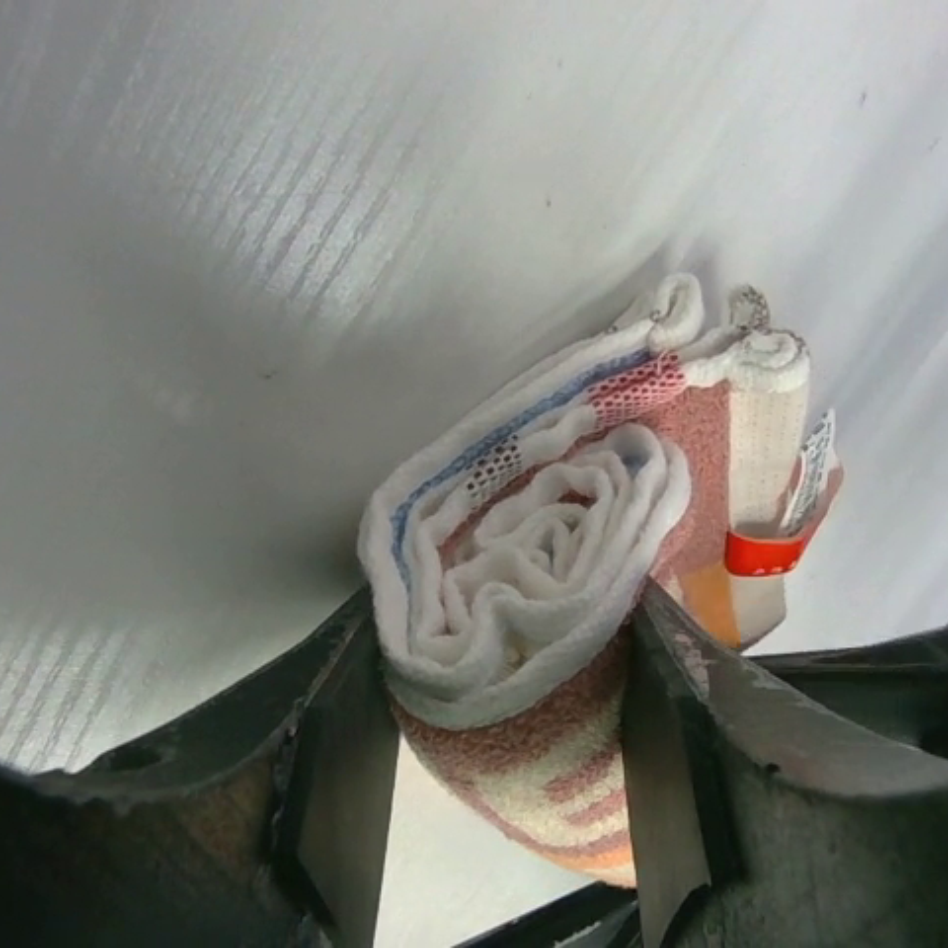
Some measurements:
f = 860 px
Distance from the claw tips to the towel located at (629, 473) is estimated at 3.1 centimeters.
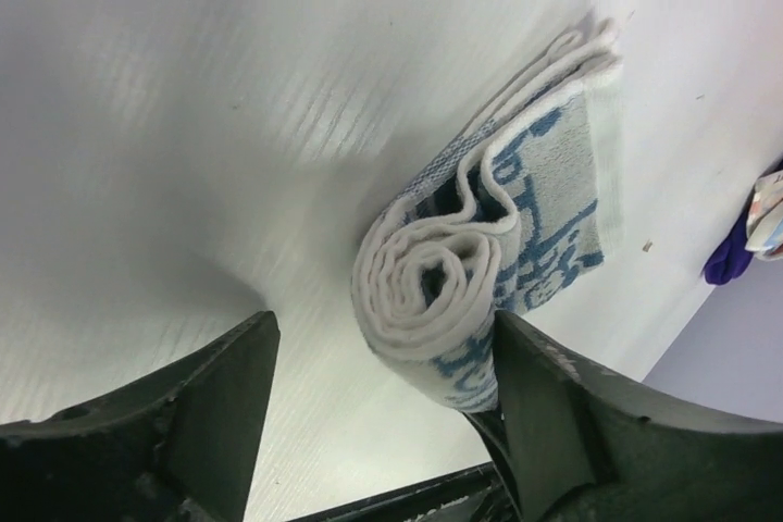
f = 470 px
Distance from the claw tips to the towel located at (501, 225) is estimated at 4.9 centimeters.
